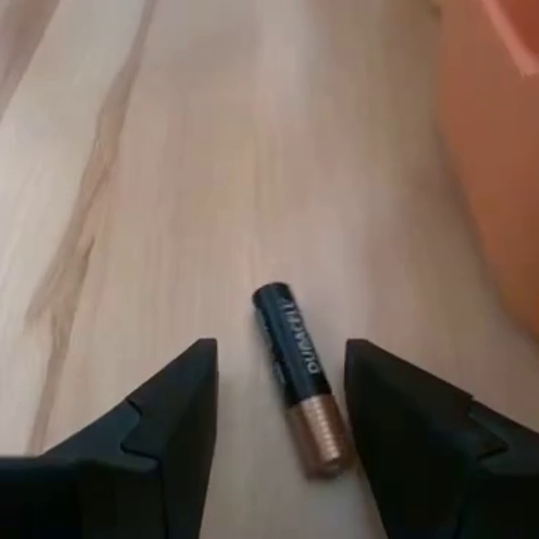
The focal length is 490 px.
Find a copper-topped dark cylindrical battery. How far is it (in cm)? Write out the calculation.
Pixel: (318, 427)
Opposite edges: (270, 285), (333, 476)
Size in the image = √((333 − 270)² + (476 − 285)²) = 201 px
Actual size ≈ 4.4 cm
Distance = focal length × actual size ÷ size in the image = 490 × 4.4 ÷ 201 = 10.7 cm
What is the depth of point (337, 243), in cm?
13.5
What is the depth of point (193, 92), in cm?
18.3
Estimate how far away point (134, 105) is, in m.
0.181
